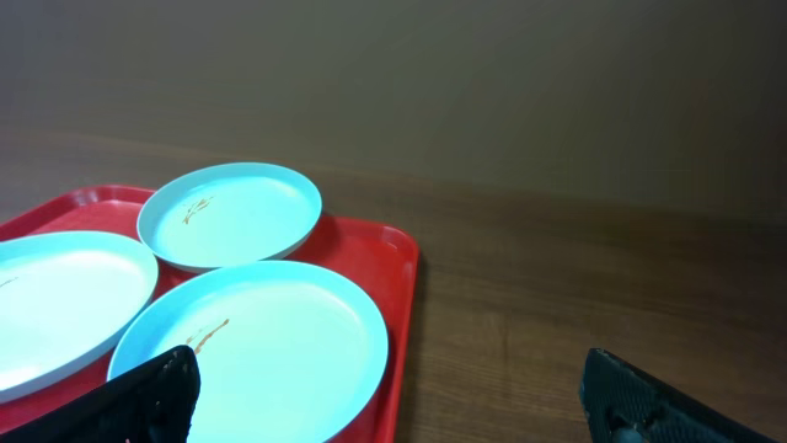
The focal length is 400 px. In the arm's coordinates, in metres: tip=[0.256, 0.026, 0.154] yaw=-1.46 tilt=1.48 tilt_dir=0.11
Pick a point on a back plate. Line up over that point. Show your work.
Back plate: pixel (230, 212)
Going straight down, the gripper lands: below the image
Error right in the image ≈ -0.170 m
Error up in the image ≈ 0.327 m
Image right, in the arm's axes = (cos(yaw), sin(yaw)) = (cos(-1.46), sin(-1.46)) = (0.111, -0.994)
Image up, in the arm's axes = (-sin(yaw), cos(yaw)) = (0.994, 0.111)
Move = error right × image right + error up × image up = -0.170 × (0.111, -0.994) + 0.327 × (0.994, 0.111) = (0.306, 0.205) m
New position = tip + move = (0.256, 0.026) + (0.306, 0.205) = (0.562, 0.231) m
Length of the move = √(0.306² + 0.205²) = 0.368 m
Lined up to begin with (within 0.02 m)? 0.368 ≥ 0.02, so no
